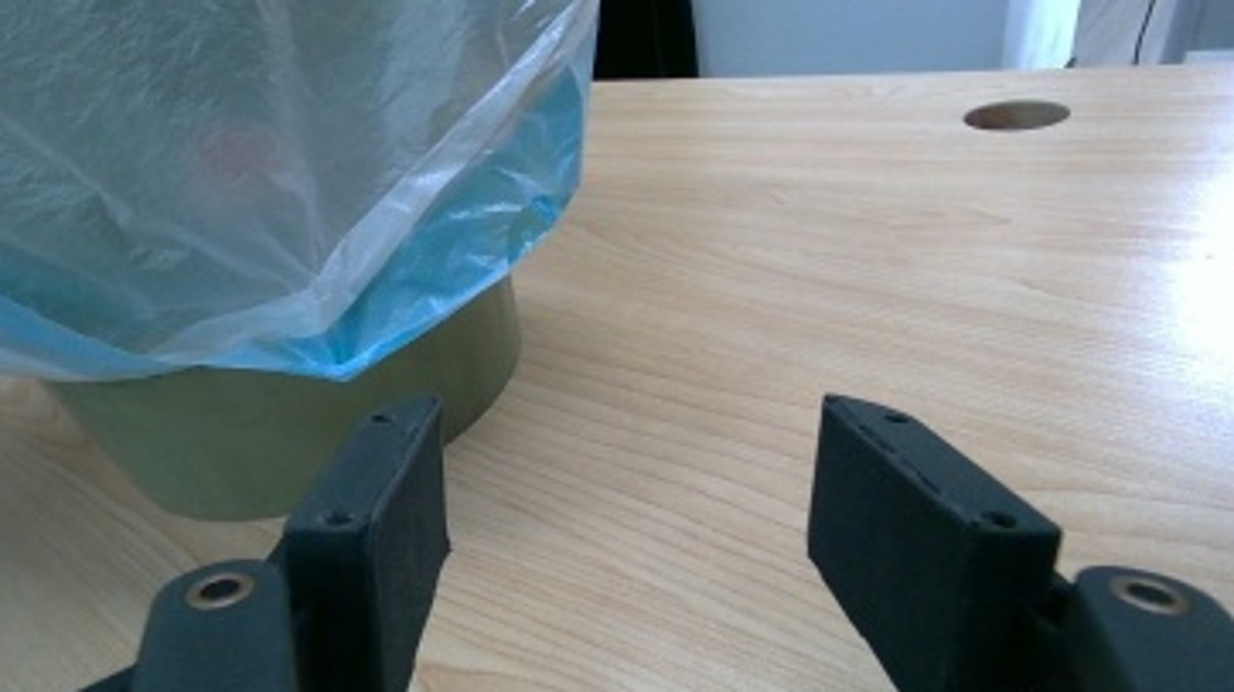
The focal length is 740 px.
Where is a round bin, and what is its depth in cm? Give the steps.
Position in the image: (288, 438)
Endpoints: (114, 461), (513, 369)
Apparent size = sqrt((513 - 114)^2 + (461 - 369)^2) = 409 px
Actual size: about 13.9 cm
Depth = focal length * actual size / apparent size = 740 * 13.9 / 409 = 25.1 cm
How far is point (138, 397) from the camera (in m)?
0.22
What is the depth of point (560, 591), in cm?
19.8
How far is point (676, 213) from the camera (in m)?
0.38
